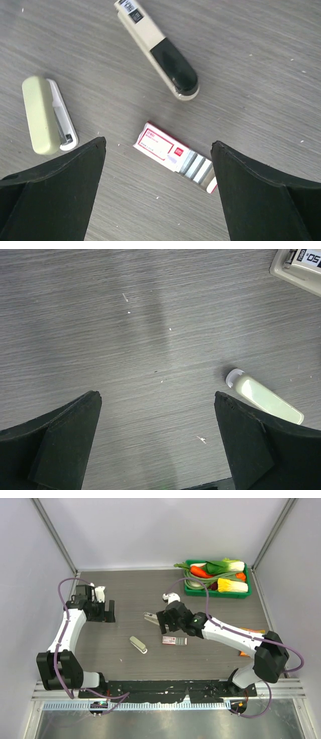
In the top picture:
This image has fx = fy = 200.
What's the camera depth reading for the longer beige-and-black stapler at pixel (155, 48)?
a: 0.529 metres
b: 0.217 metres
c: 0.826 metres
d: 0.339 metres
b: 0.217 metres

Report the point-to-point distance between the longer beige-and-black stapler at pixel (155, 48) and the pink-and-white box at pixel (163, 145).
a: 0.031 metres
b: 0.063 metres
c: 0.249 metres
d: 0.125 metres
d: 0.125 metres

how far away is the spot at (162, 122) from the camera in this shot
a: 0.173 metres
b: 0.438 metres
c: 0.697 metres
d: 0.275 metres
d: 0.275 metres

Find the difference in distance from the camera, the pink-and-white box at pixel (163, 145) versus the spot at (66, 157).
a: 0.087 metres
b: 0.575 metres
c: 0.164 metres
d: 0.307 metres
c: 0.164 metres

How far is the spot at (23, 96) from me, looking through this camera?
a: 0.126 metres
b: 0.486 metres
c: 0.247 metres
d: 0.064 metres
c: 0.247 metres

